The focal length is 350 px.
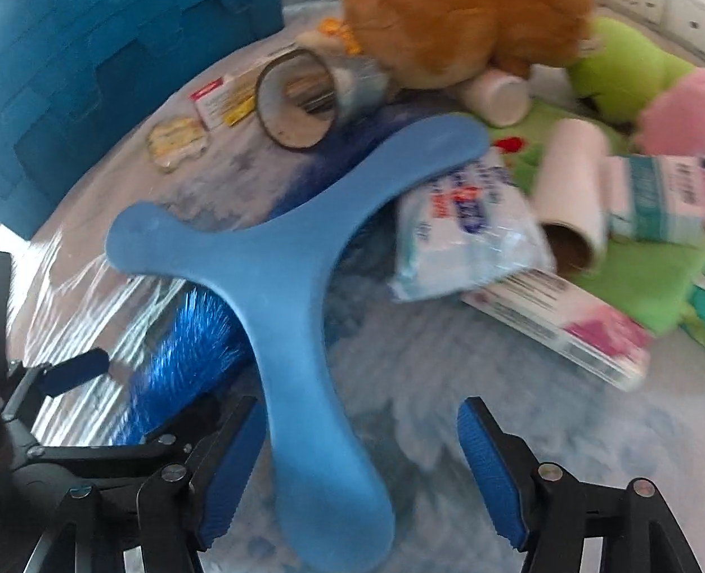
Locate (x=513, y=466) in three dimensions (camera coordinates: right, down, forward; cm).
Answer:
(3.9, 4.3, 6.9)

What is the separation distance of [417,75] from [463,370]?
0.197 meters

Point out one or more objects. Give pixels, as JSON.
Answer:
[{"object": "boomerang", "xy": [285, 287]}, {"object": "blue crate", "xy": [105, 39]}]

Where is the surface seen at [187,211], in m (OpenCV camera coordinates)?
(-0.132, -0.061, 0.252)

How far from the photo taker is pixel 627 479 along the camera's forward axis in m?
0.118

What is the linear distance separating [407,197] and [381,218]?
4.7 centimetres

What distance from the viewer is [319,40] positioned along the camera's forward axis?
0.821 feet

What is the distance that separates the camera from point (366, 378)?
17.5cm

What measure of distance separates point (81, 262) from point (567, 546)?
0.375m

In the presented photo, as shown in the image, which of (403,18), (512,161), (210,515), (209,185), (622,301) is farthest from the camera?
(209,185)

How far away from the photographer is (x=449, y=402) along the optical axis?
0.162 m

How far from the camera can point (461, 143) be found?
0.602 ft

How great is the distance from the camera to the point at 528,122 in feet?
0.753

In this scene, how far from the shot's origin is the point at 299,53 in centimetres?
20.3

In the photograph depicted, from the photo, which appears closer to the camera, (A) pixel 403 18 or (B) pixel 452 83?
(A) pixel 403 18

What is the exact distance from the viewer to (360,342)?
0.184 m

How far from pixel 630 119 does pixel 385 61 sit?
0.659 ft

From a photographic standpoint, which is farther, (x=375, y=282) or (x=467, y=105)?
(x=467, y=105)
